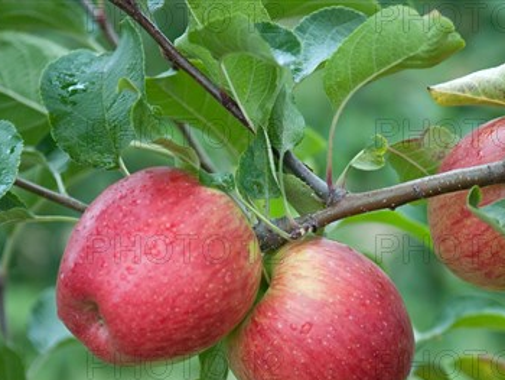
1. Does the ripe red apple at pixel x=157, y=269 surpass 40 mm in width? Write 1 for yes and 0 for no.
1
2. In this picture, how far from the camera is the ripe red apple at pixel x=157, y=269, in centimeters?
63.0 cm.
